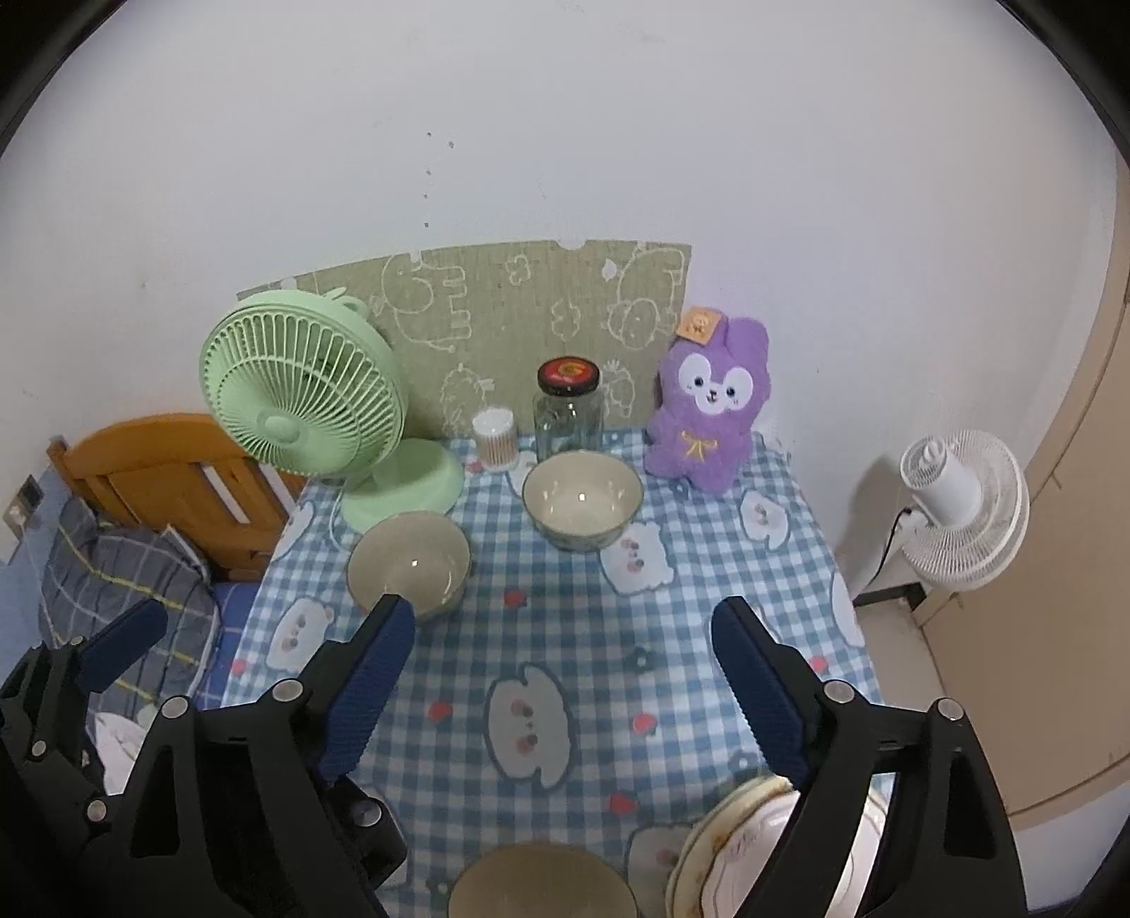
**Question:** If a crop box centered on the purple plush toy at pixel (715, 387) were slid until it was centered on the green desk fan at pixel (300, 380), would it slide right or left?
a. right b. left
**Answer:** b.

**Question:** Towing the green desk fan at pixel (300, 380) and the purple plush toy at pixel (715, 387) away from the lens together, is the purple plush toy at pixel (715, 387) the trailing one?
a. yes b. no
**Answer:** b.

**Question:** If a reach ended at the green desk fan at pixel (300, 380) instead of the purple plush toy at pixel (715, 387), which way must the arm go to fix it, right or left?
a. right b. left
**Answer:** a.

